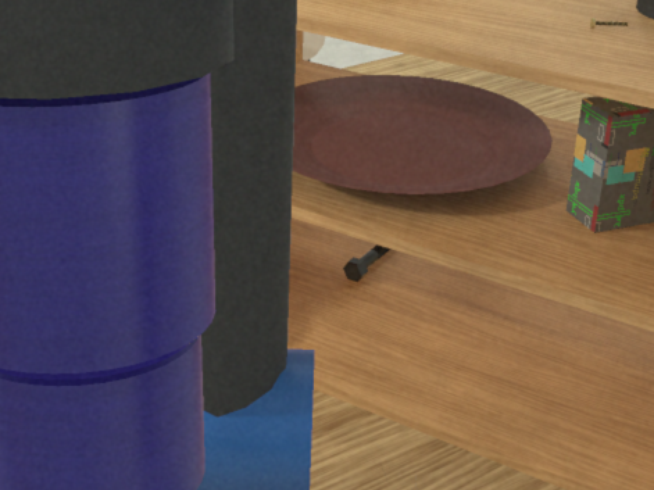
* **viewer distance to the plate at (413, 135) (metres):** 1.041
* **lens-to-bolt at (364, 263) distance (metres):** 1.122
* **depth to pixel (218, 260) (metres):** 0.649
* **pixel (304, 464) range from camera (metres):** 0.687
